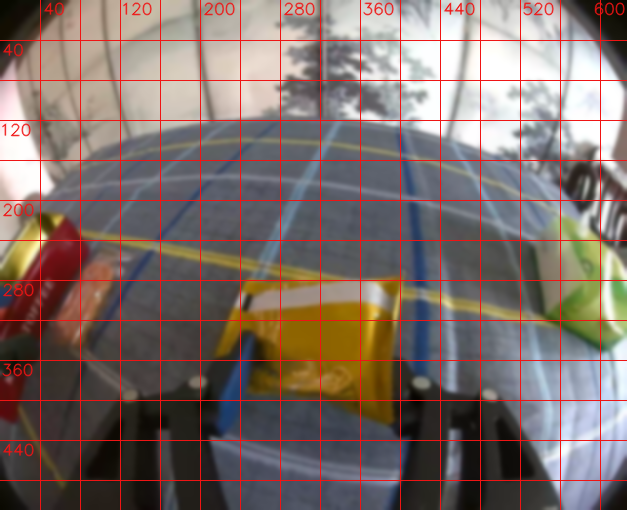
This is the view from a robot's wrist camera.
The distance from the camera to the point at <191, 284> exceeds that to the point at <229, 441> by 63 mm.
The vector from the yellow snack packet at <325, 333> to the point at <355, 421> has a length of 49 mm.
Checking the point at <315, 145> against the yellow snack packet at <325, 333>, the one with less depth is the yellow snack packet at <325, 333>.
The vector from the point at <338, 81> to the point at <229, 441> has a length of 907 mm.
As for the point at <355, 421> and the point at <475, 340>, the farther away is the point at <475, 340>.
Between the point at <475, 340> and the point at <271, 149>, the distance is 294 mm.
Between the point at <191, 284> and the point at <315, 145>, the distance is 234 mm.
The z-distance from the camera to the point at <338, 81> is 670 mm.
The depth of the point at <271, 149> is 288 mm.
